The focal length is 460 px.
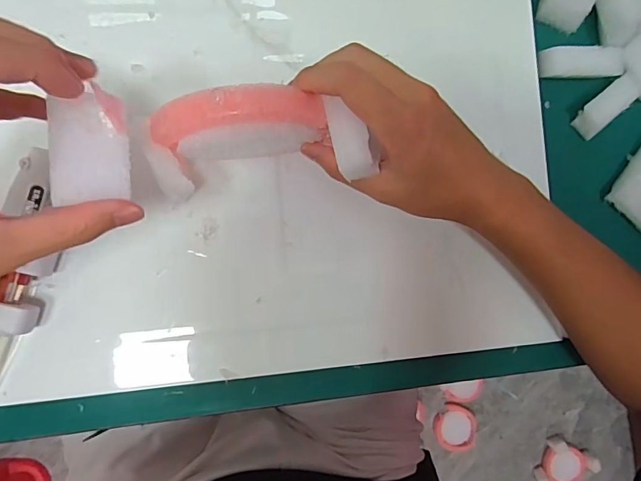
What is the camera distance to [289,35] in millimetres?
347

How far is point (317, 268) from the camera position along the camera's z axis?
34.1cm

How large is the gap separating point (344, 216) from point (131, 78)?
17.7 cm

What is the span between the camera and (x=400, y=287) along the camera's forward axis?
1.122 ft

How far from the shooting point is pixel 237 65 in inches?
13.57

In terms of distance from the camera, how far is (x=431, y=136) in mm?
255

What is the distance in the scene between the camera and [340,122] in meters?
0.258

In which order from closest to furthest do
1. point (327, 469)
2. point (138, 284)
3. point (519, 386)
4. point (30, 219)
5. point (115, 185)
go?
point (30, 219)
point (115, 185)
point (138, 284)
point (327, 469)
point (519, 386)

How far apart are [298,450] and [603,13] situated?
0.462 meters

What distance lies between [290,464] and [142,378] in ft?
0.609

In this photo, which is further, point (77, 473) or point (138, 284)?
point (77, 473)

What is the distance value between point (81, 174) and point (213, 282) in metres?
0.137

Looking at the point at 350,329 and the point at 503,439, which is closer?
the point at 350,329

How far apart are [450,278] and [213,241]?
175mm

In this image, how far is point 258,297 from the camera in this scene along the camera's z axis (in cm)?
33.4

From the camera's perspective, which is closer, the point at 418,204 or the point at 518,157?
the point at 418,204

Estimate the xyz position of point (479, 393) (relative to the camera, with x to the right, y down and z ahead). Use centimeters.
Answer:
(40.0, 38.4, 113.5)

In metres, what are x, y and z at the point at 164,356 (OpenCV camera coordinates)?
(-0.106, 0.080, 0.328)

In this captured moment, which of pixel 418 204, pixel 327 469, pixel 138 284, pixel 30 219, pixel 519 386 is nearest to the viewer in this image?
pixel 30 219

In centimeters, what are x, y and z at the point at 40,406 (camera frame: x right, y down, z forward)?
(-19.0, 11.3, 33.1)

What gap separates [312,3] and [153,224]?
198 mm

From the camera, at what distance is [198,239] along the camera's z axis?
33.3 centimetres

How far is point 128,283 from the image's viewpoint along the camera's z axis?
1.065 ft
